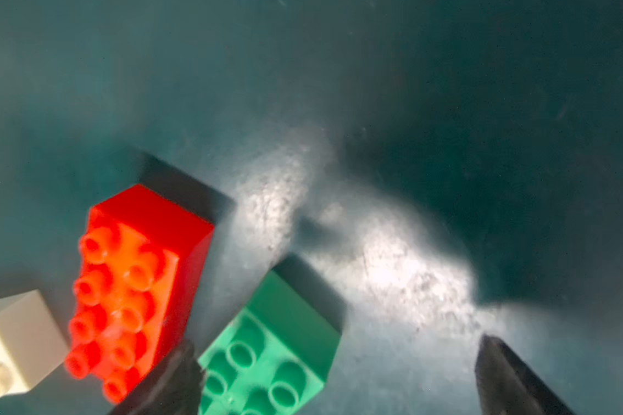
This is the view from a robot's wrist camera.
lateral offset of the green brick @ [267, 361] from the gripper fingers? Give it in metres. left 0.017 m
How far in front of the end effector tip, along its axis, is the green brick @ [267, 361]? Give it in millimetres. about 10 mm
